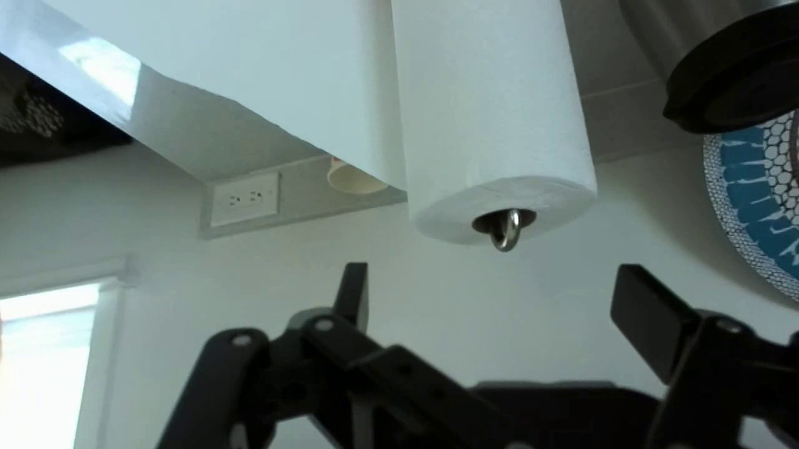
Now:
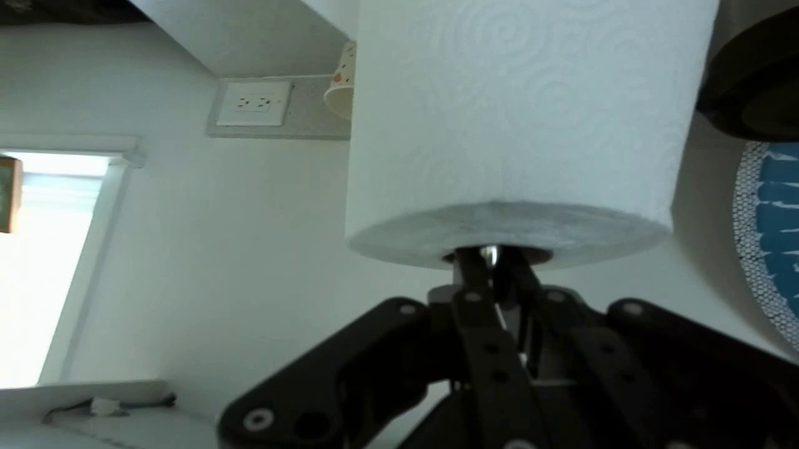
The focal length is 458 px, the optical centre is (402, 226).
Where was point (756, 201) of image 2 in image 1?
[725, 182]
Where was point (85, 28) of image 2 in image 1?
[50, 165]
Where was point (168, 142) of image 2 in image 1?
[162, 254]
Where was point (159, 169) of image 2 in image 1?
[157, 283]
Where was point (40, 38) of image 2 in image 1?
[1, 184]
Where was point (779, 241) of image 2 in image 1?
[752, 211]
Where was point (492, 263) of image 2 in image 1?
moved
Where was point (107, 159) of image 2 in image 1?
[98, 286]
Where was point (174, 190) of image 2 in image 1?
[178, 300]
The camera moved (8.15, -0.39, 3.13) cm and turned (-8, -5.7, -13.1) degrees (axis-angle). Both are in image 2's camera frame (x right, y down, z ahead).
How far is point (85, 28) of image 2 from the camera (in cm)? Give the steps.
In image 1: (50, 165)
Lens distortion: small
Without the rotation = (50, 165) rotated by (8, 5.7, 13.1) degrees = (134, 33)
Parallax in x = 134 - 85 = 49 px
Pixels from centre = 134 - 402 = -268 px
Depth = (focal length · move right - pixels from centre · move ahead) / parallax = (458 · 8.15 - (-268) · 3.13) / 49 = (3732.7 - (-838.84)) / 49 = 4571.54 / 49 = 93.3 cm
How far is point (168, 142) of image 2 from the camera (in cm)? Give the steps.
In image 1: (162, 254)
Lens distortion: small
Without the rotation = (162, 254) rotated by (8, 5.7, 13.1) degrees = (222, 142)
Parallax in x = 222 - 168 = 54 px
Pixels from centre = 222 - 402 = -180 px
Depth = (focal length · move right - pixels from centre · move ahead) / parallax = (458 · 8.15 - (-180) · 3.13) / 54 = (3732.7 - (-563.4)) / 54 = 4296.1 / 54 = 79.6 cm
